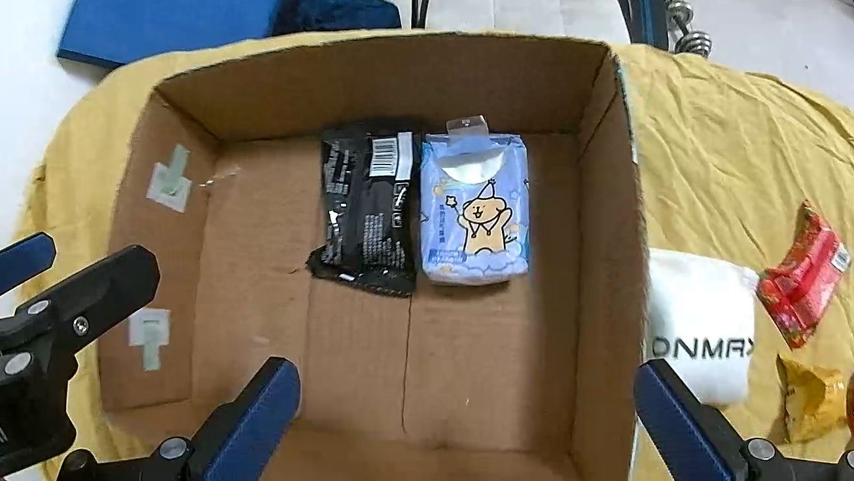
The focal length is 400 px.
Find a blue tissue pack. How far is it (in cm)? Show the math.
Pixel: (474, 177)
Opposite edges: (473, 136), (475, 284)
Size in the image = sqrt((475 - 473)**2 + (284 - 136)**2) = 148 px
Actual size ~ 9.9 cm
Distance from the camera = focal length * actual size / size in the image = 400 * 9.9 / 148 = 26.8 cm
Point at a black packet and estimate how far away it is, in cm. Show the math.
Pixel: (372, 160)
Opposite edges: (361, 287), (366, 122)
Size in the image = sqrt((366 - 361)**2 + (287 - 122)**2) = 165 px
Actual size ~ 12.5 cm
Distance from the camera = focal length * actual size / size in the image = 400 * 12.5 / 165 = 30.3 cm
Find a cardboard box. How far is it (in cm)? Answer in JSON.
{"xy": [470, 402], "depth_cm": 26.7}
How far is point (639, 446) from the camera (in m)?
0.26
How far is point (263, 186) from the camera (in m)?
0.31
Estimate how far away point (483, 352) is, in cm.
27.4
